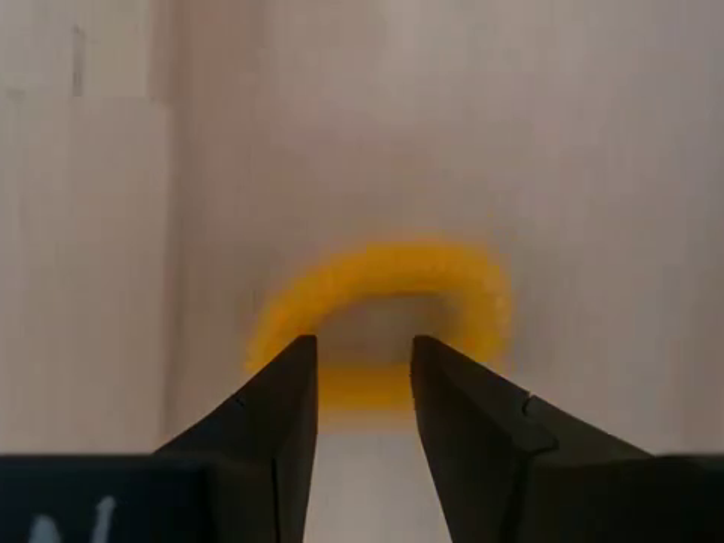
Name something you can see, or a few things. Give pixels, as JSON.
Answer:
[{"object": "ring", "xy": [477, 294]}]

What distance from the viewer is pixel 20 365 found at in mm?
125

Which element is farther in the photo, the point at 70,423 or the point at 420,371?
the point at 70,423

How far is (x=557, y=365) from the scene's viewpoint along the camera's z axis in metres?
0.140

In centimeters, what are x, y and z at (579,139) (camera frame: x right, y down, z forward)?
(5.5, -3.4, 12.9)

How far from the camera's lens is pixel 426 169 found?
12.7cm

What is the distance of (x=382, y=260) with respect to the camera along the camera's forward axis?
0.416ft

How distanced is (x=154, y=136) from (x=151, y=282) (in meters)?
0.037

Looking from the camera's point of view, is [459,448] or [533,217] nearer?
[459,448]

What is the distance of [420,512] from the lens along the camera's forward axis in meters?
0.144

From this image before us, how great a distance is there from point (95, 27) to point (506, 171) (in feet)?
0.345

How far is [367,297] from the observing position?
0.127 m

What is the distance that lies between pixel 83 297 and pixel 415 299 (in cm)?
8.7

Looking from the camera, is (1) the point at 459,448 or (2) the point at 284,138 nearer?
(1) the point at 459,448

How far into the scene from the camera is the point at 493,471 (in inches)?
2.68

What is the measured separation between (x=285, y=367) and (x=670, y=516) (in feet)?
0.197

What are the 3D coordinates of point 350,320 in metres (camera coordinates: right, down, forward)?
(-0.003, 0.013, 0.128)

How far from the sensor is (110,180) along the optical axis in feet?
0.379
